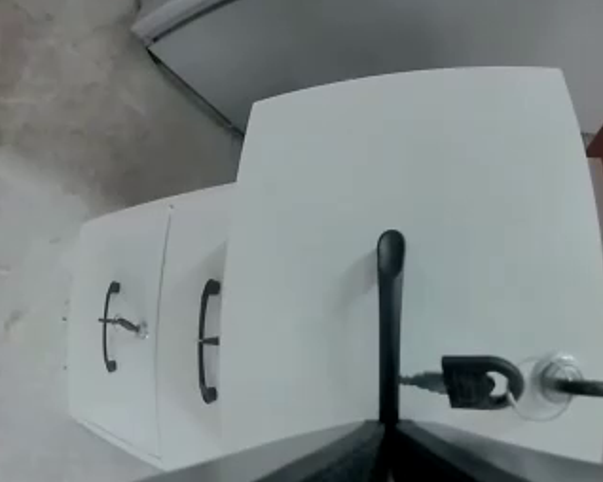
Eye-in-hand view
Is the low white drawer cabinet located at (146, 333) nearer than 0.7 m to the camera or not? Write 1 for yes and 0 for no. 1
How much is the distance from the point at (205, 372) to the low white drawer cabinet located at (146, 333)? Tell me briefly. I'd say 0.115 m.
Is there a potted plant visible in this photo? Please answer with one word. No
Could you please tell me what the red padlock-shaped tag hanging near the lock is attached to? The padlock-shaped piece near the lock is black rather than red, and it appears to be attached to the clear round piece at the lock.
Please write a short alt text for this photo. A wrist-camera view of a white cabinet with dark handles, standing on a grey floor.
